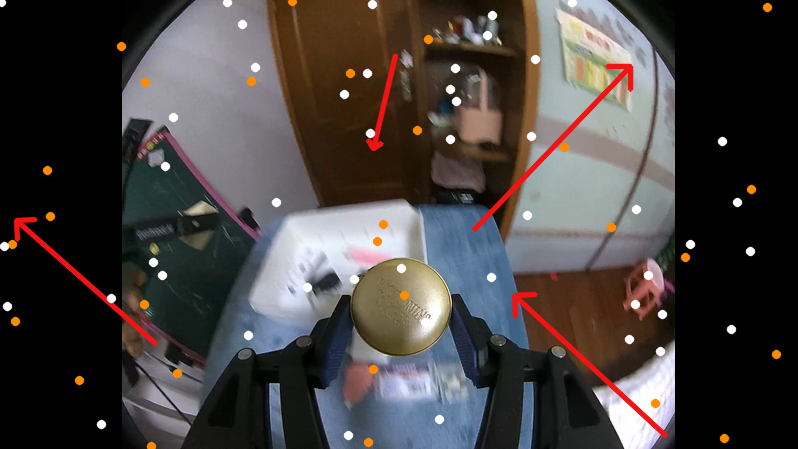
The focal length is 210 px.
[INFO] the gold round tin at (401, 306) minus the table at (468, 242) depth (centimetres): -35
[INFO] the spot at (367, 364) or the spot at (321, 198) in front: spot at (367, 364)
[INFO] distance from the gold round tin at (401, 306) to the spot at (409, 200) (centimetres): 149
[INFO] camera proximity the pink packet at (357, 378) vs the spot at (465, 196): pink packet at (357, 378)
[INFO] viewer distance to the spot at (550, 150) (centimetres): 57
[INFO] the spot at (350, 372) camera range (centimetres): 28
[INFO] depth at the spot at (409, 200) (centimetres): 155
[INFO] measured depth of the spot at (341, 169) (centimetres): 140
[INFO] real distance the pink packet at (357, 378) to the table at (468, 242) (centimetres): 34
